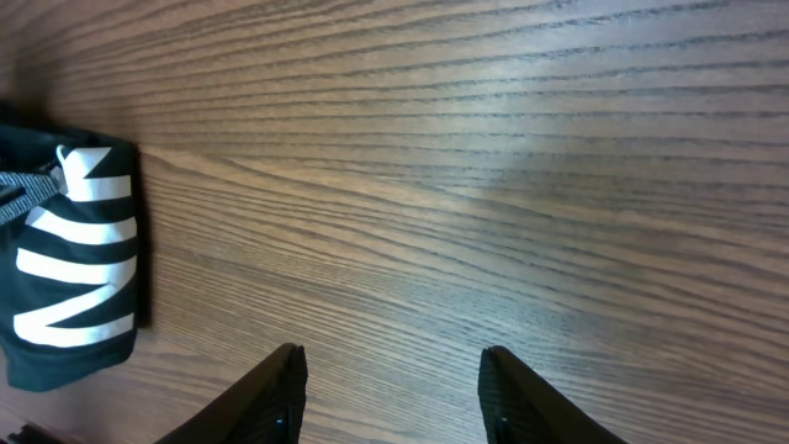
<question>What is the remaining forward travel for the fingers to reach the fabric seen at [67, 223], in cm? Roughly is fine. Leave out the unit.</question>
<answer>17</answer>
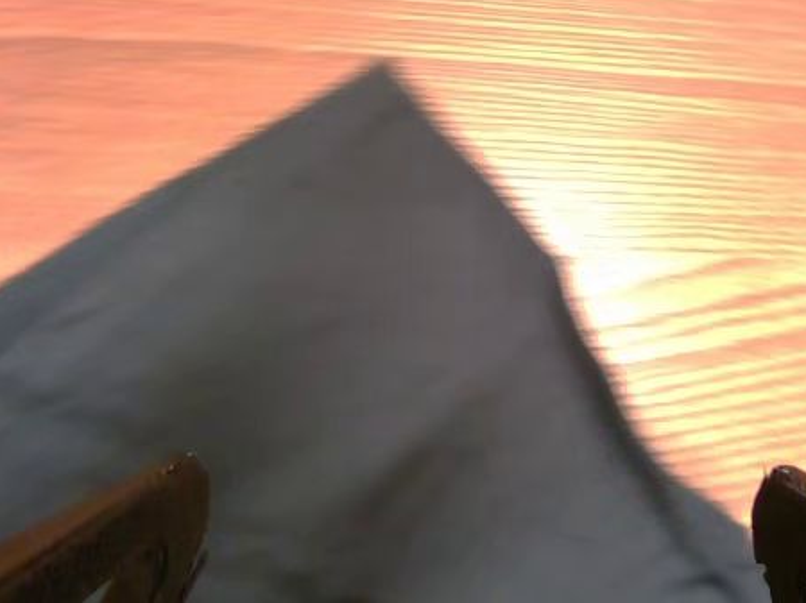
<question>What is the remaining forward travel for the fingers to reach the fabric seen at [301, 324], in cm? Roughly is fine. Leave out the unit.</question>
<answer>14</answer>
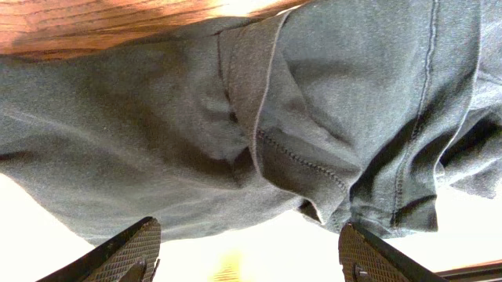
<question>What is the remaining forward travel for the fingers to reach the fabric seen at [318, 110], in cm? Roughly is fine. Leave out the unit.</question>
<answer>7</answer>
